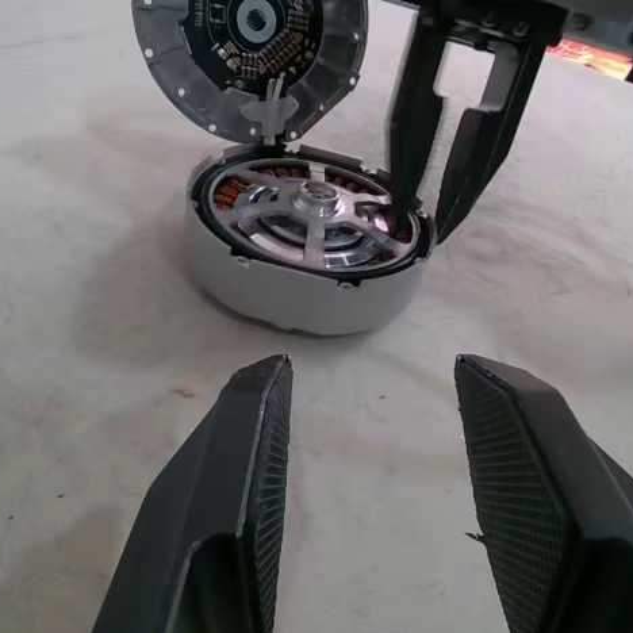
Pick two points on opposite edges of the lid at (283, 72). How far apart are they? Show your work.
Real size: about 7.6 cm
Opposite edges: (152, 72), (357, 72)
Size in pixels = 357 - 152 = 205 px
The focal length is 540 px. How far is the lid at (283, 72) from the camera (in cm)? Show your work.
Depth = focal length * real size / size in pixels = 540 * 7.6 / 205 = 20.0 cm
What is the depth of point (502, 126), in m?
0.183
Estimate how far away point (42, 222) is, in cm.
22.0
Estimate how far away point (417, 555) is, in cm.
14.8
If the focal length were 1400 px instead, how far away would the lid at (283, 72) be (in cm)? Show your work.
Depth = focal length * real size / size in pixels = 1400 * 7.6 / 205 = 51.9 cm
